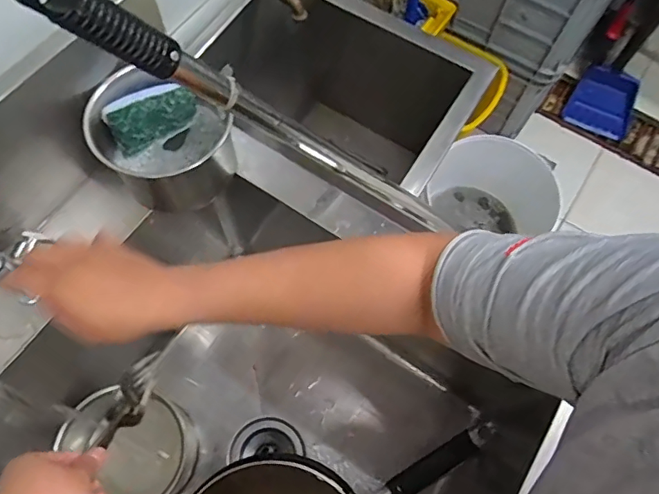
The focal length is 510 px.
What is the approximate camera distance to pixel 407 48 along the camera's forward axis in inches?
40.52

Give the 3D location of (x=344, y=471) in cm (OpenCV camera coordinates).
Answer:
(2.3, 34.5, 78.8)

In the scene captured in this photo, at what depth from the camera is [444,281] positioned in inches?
14.88

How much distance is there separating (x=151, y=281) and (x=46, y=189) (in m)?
0.30

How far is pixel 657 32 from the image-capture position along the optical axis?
1584 mm

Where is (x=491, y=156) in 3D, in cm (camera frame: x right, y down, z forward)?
(38.4, -21.6, 121.8)

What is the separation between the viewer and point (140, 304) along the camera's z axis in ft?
1.33

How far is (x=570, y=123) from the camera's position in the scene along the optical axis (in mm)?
1566

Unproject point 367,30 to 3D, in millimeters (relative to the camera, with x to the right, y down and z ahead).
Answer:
(78, -439, 1039)

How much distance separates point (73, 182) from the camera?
62.9 centimetres

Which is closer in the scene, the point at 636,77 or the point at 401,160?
the point at 401,160

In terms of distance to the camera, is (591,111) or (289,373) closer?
(289,373)

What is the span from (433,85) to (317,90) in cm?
32.0

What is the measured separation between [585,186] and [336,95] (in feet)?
2.68

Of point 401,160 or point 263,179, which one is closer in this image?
point 263,179

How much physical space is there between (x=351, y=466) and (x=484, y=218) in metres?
0.80

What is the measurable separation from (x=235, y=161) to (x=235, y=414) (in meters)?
0.42

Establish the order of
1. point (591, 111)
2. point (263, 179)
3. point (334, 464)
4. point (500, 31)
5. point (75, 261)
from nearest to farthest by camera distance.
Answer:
point (75, 261) < point (263, 179) < point (334, 464) < point (500, 31) < point (591, 111)

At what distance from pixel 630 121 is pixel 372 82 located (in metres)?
0.99

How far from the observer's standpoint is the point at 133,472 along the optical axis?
30.28 inches

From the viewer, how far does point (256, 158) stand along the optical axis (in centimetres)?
64.5

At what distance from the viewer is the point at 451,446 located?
27.34 inches

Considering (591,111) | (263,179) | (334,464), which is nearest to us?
(263,179)
